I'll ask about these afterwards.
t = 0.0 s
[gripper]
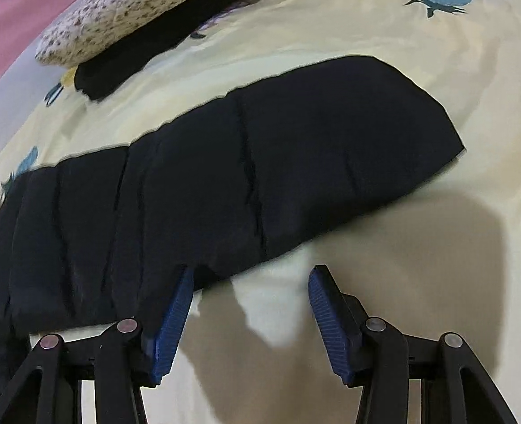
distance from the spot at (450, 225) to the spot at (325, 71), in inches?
In the real scene, the spot at (450, 225) and the spot at (325, 71) are separated by 4.4 inches, point to point.

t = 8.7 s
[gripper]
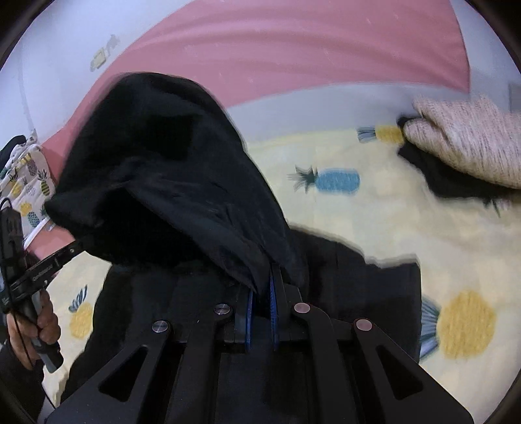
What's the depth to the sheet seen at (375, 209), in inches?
The depth of the sheet seen at (375, 209) is 12.7 inches.

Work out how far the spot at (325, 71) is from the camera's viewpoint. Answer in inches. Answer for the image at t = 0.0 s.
The depth of the spot at (325, 71) is 5.8 inches.

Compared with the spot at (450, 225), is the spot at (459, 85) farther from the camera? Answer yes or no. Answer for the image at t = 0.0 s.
Yes

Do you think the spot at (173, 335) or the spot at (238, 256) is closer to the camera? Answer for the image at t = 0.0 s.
Weighing the spot at (173, 335) against the spot at (238, 256) for camera distance, the nearer is the spot at (173, 335).

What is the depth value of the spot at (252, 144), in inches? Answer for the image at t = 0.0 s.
The spot at (252, 144) sits 5.6 inches from the camera.

